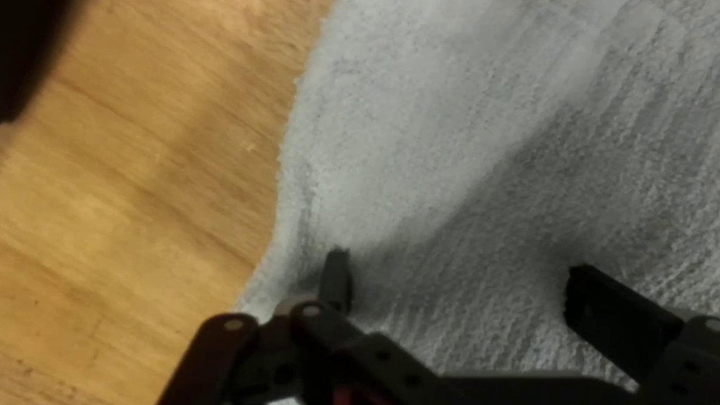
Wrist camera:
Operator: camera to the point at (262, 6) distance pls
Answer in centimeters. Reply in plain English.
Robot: The camera sees the point at (262, 6) at a depth of 14.5 centimeters.
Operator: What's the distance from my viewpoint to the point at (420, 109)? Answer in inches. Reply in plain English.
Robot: The distance between the lens and the point at (420, 109) is 5.8 inches.
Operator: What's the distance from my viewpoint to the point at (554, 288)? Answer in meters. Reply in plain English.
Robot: The camera is separated from the point at (554, 288) by 0.156 meters.
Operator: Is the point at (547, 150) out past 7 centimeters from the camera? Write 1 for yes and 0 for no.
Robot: 1
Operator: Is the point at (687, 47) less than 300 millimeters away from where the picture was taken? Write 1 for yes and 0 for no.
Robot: 1
